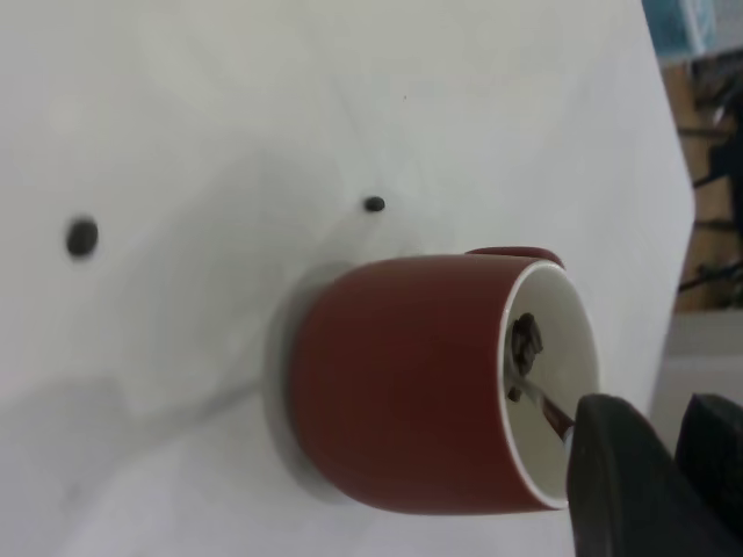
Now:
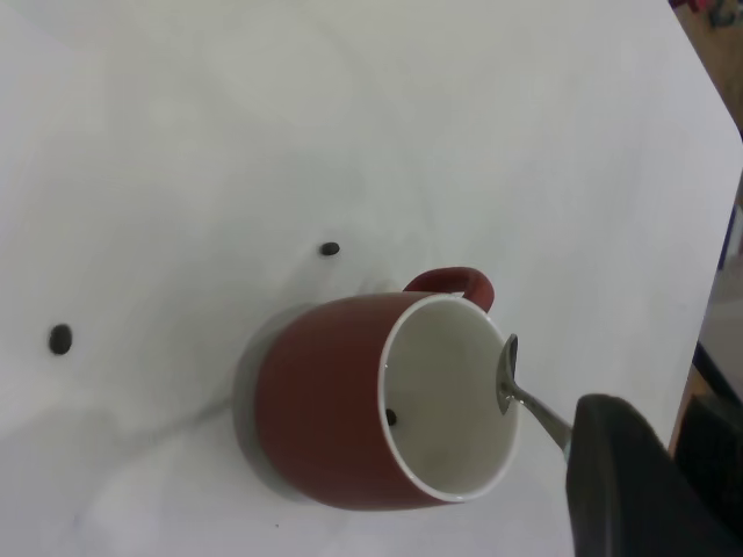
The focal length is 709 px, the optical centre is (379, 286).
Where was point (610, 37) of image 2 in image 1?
[614, 60]
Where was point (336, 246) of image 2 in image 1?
[381, 202]
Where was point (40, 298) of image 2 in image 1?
[63, 181]
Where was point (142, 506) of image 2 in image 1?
[146, 478]
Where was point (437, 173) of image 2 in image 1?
[473, 150]
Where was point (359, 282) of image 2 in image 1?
[396, 250]
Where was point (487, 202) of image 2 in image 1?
[510, 194]
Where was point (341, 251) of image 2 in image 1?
[386, 209]
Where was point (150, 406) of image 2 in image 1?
[172, 350]
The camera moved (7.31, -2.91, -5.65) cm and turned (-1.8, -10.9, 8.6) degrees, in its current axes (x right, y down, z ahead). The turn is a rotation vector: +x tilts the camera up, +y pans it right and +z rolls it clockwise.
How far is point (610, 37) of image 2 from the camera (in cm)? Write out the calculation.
In image 1: (614, 60)
Lens distortion: small
Without the rotation = (614, 60) rotated by (1.8, 10.9, -8.6) degrees = (736, -31)
Parallax in x = 736 − 610 = 126 px
Pixels from centre = 736 − 379 = 357 px
Depth = (focal length × move right − pixels from centre × move ahead) ÷ parallax = (709 × 7.31 − 357 × (-5.65)) ÷ 126 = (5182.79 − (-2017.05)) ÷ 126 = 7199.84 ÷ 126 = 57.1 cm
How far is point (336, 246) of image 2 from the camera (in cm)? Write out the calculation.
In image 1: (381, 202)
Lens distortion: small
Without the rotation = (381, 202) rotated by (1.8, 10.9, -8.6) degrees = (503, 168)
Parallax in x = 503 − 336 = 167 px
Pixels from centre = 503 − 379 = 124 px
Depth = (focal length × move right − pixels from centre × move ahead) ÷ parallax = (709 × 7.31 − 124 × (-5.65)) ÷ 167 = (5182.79 − (-700.6)) ÷ 167 = 5883.39 ÷ 167 = 35.2 cm
